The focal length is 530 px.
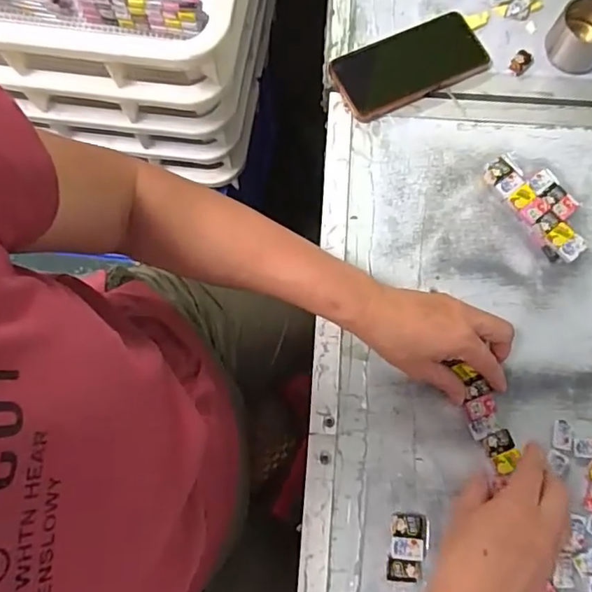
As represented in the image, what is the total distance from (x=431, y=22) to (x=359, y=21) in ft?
0.265

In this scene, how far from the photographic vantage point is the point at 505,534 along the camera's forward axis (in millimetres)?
370

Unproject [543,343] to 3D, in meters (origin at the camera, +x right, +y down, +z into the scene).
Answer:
(0.239, 0.045, 0.492)

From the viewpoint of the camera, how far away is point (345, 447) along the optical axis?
479 millimetres

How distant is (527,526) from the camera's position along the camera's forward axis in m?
0.373

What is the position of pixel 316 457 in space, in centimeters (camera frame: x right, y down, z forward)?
(2.1, 14.2, 47.6)

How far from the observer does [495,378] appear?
1.477 ft

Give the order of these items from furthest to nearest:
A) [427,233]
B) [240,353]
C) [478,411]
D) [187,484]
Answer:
[240,353]
[427,233]
[478,411]
[187,484]

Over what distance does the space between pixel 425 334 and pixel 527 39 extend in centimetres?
37.7

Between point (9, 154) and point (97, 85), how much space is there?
0.995ft

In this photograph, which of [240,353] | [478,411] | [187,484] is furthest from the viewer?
[240,353]

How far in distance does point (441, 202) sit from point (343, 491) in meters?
0.296

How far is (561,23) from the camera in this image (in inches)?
20.84

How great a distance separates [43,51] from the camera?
1.624ft

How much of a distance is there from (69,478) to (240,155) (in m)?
0.524

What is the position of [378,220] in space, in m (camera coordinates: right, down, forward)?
(0.087, -0.078, 0.528)

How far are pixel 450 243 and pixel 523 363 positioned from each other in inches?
5.32

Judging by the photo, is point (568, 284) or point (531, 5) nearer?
point (568, 284)

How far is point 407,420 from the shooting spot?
482mm

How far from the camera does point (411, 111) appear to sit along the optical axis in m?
0.555

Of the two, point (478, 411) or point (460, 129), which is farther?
point (460, 129)

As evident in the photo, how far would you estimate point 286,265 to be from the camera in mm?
424
